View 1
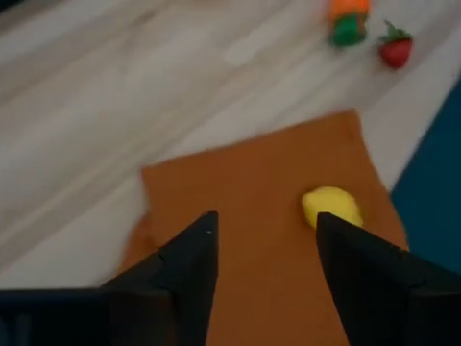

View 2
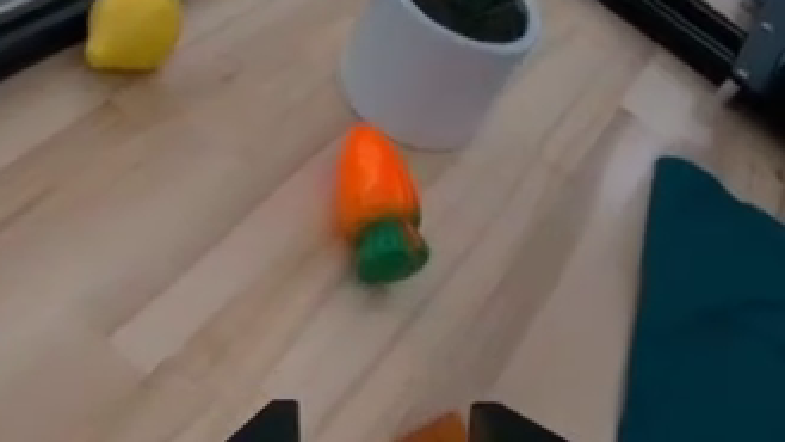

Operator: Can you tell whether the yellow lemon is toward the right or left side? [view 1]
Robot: Right
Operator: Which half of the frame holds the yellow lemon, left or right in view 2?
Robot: Left
